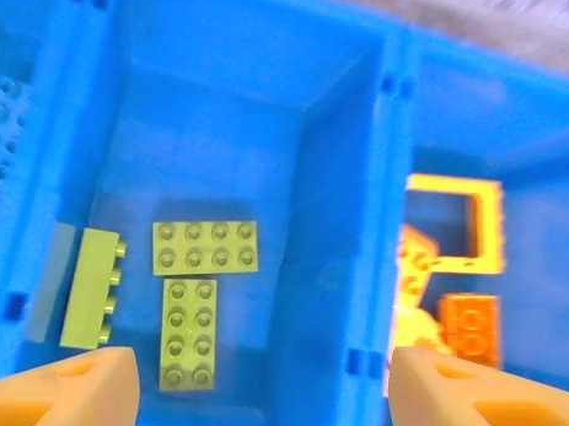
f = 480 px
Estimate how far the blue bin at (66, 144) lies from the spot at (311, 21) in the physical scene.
~13.4 cm
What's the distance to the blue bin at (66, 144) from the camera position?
~19.0 cm
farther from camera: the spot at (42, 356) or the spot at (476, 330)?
the spot at (476, 330)
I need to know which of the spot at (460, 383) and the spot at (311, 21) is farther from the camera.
the spot at (311, 21)
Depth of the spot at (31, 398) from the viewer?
~6.9 cm
